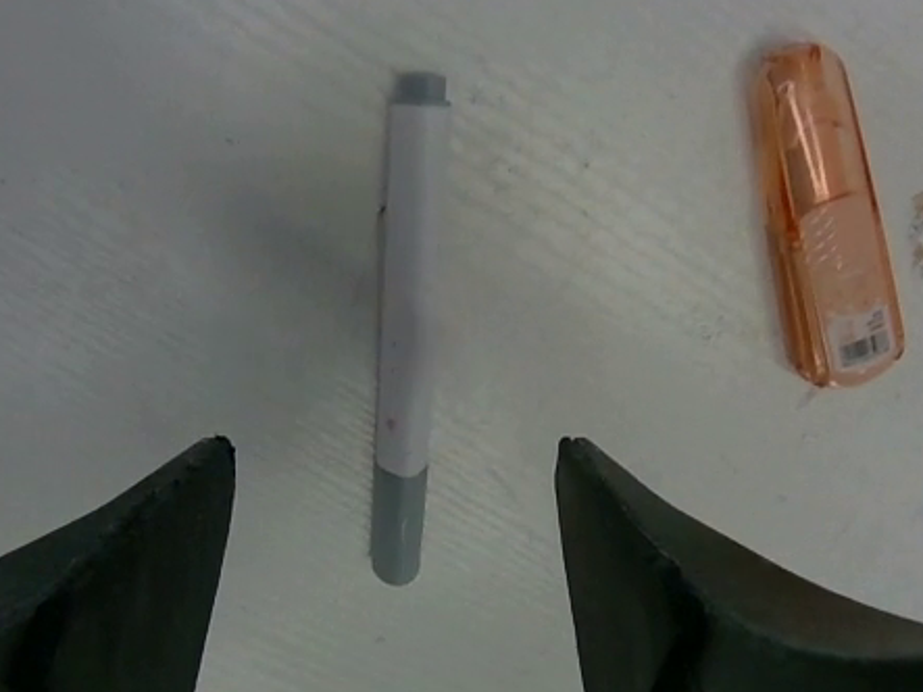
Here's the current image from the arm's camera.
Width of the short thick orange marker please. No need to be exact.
Probably around 1 inch.
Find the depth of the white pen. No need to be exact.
Looks like 8 inches.
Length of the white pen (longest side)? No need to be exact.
About 5 inches, I think.
